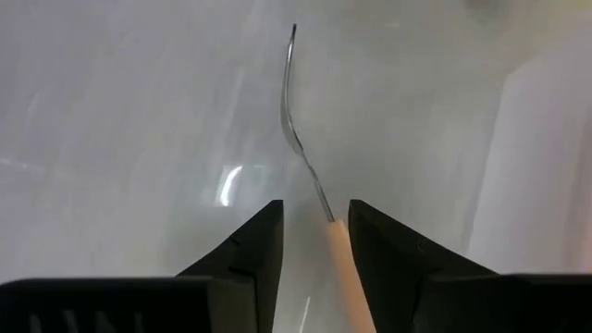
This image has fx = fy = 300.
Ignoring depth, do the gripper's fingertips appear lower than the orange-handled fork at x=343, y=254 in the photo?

No.

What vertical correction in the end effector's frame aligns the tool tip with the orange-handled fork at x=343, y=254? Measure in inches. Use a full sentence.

The TCP, moving up or down in the gripper's frame to center on the orange-handled fork at x=343, y=254, needs to go 1.7in down.

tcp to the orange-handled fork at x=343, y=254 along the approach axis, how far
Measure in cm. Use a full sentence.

Moving straight along its axis, the tool tip reaches the level of the orange-handled fork at x=343, y=254 after 3.4cm.

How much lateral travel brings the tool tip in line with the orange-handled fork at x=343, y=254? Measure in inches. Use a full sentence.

Measured left/right from the fingertips, the orange-handled fork at x=343, y=254 sits 0.6in to the right.

